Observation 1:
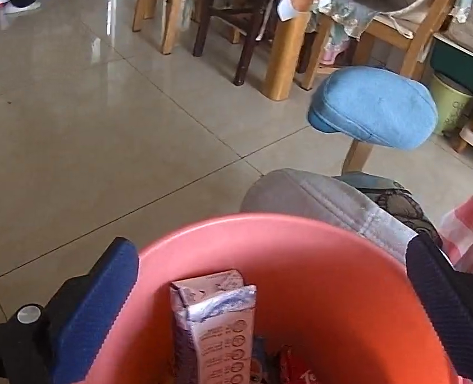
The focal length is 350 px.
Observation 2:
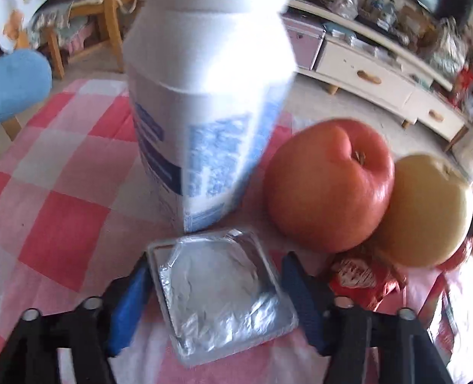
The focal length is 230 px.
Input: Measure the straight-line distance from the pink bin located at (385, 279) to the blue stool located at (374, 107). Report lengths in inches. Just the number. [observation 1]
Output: 16.0
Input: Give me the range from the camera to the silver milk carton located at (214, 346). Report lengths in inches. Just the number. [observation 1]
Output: 9.0
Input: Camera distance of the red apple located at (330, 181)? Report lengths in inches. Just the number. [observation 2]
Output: 3.8
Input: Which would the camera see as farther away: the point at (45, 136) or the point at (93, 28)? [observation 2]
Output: point at (93, 28)
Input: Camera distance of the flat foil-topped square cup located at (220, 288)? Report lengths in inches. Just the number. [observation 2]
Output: 3.8
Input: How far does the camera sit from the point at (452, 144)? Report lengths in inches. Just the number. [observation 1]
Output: 52.2
